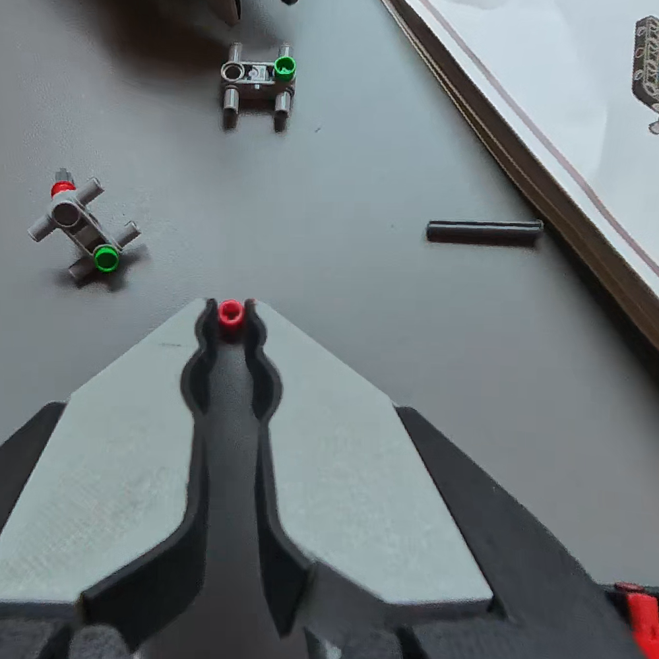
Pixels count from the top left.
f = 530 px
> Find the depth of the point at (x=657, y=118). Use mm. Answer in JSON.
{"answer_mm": 178}
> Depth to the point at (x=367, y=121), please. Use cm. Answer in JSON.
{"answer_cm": 18}
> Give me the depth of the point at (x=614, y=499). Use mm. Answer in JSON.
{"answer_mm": 154}
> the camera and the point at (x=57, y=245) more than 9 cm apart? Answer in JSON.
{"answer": true}
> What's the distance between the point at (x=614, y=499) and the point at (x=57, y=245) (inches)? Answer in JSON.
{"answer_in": 7}
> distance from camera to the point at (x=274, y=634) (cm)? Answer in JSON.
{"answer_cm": 13}
